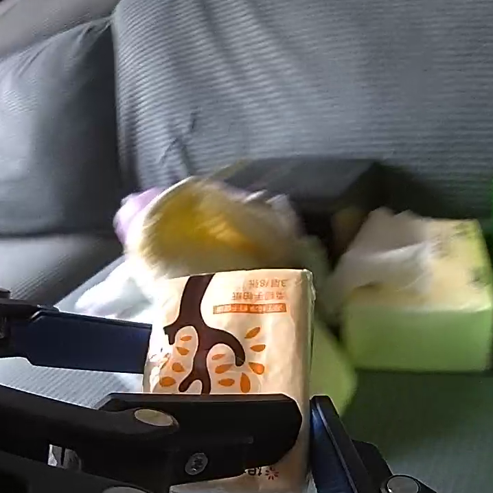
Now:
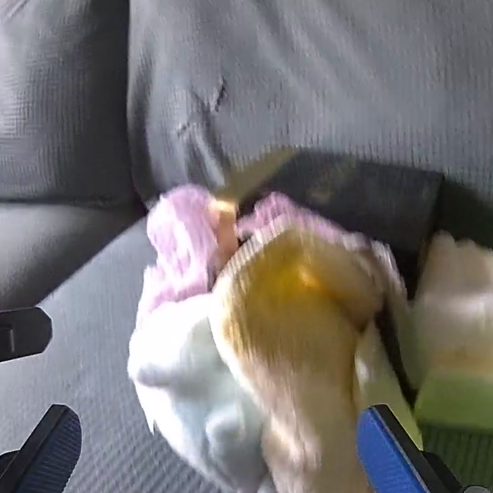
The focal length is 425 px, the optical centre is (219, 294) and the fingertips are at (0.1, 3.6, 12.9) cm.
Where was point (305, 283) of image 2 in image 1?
[215, 232]
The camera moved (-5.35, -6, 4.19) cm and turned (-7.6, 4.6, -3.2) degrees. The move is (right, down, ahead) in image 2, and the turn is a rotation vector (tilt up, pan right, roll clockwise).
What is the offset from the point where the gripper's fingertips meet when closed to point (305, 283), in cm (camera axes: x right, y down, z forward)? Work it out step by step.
Match in image 1: (215, 232)
Lens distortion: small
Without the rotation = (215, 232) rotated by (7.6, -4.6, 3.2) degrees = (185, 171)
Shift in x = 185 - 305 = -120 px
Pixels from centre = 185 - 219 = -34 px
Depth = (focal length * move right - pixels from centre * move ahead) / shift = (425 * (-5.35) - (-34) * 4.19) / (-120) = (-2273.75 - (-142.46)) / (-120) = -2131.29 / (-120) = 17.8 cm
Right of the camera = (x - centre x) * depth / focal length = (305 - 219) * 17.8 / 425 = 3.6 cm
Down from the camera = (y - centre y) * depth / focal length = (283 - 294) * 17.8 / 425 = -0.5 cm
From the fingertips = (right, down, depth) - fingertips = (3.6, -0.5, 17.8) - (0.1, 3.6, 12.9) = (3.5, -4.1, 4.9) cm
Would the fingertips close on that exact spot? no
